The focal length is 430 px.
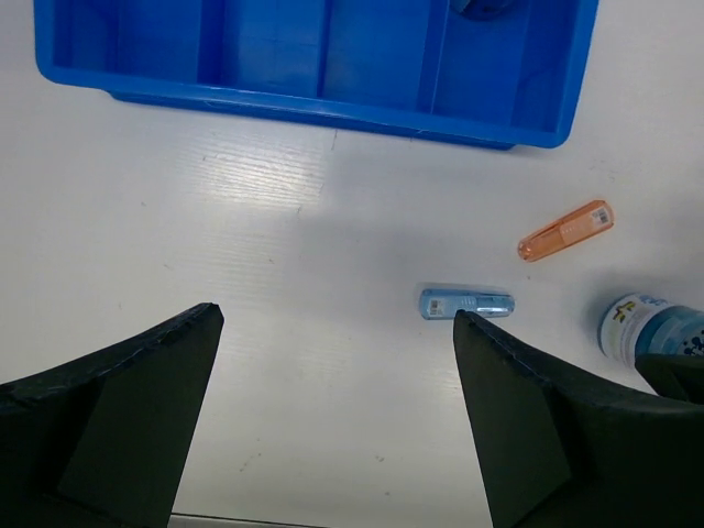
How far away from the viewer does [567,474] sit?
70mm

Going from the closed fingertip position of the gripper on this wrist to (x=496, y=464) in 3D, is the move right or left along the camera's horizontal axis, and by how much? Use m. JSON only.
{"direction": "right", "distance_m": 0.041}

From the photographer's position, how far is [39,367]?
38.8 centimetres

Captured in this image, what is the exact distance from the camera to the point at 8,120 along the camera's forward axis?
1.144 feet

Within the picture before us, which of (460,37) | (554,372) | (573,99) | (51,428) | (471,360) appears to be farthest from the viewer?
(460,37)

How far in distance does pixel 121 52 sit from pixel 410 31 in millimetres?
230

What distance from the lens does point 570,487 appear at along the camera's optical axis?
0.070 metres

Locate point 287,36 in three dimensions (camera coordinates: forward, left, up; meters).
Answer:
(0.341, 0.051, 0.184)

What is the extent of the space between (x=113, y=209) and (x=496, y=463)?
366mm

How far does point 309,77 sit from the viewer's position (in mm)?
348

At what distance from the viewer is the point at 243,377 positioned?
1.304ft

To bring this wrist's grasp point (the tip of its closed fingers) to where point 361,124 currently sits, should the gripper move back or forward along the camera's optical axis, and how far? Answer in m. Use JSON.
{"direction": "forward", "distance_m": 0.196}

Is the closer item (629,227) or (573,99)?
(573,99)

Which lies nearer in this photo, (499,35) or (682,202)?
(499,35)

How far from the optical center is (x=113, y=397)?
8.5 cm

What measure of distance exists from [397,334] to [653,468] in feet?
1.127

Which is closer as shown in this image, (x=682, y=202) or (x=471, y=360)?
(x=471, y=360)

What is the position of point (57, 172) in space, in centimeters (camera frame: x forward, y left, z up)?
(35.8, 24.6, 8.0)

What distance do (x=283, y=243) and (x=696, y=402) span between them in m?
0.313

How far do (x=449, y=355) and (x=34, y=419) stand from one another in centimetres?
37.0

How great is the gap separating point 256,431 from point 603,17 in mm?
472

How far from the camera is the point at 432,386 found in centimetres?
40.7

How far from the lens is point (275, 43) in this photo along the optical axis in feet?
1.121

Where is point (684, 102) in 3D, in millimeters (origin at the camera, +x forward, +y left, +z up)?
(368, -287, 142)

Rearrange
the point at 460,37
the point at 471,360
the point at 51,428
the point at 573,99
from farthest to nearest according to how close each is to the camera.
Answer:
the point at 460,37 > the point at 573,99 > the point at 471,360 > the point at 51,428

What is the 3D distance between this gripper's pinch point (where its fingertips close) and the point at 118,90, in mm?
228

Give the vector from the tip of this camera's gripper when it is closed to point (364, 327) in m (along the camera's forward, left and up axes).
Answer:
(0.244, -0.017, -0.037)
